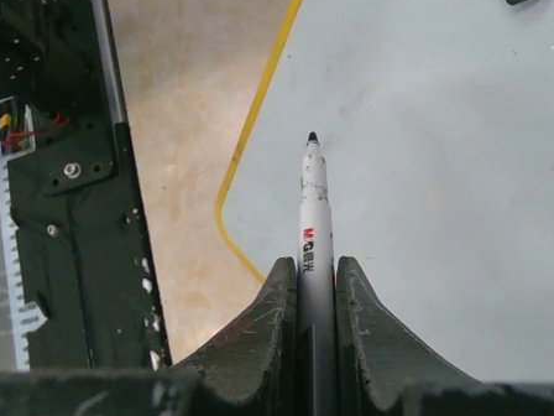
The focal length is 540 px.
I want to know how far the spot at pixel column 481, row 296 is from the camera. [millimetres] 243 millimetres.
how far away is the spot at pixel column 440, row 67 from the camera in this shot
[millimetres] 220 millimetres.
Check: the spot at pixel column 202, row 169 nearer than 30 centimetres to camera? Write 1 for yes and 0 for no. 0
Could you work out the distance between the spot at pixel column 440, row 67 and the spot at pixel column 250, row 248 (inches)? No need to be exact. 7 inches.
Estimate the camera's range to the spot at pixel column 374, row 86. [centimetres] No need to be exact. 25 centimetres.
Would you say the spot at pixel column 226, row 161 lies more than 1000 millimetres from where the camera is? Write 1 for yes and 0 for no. 0
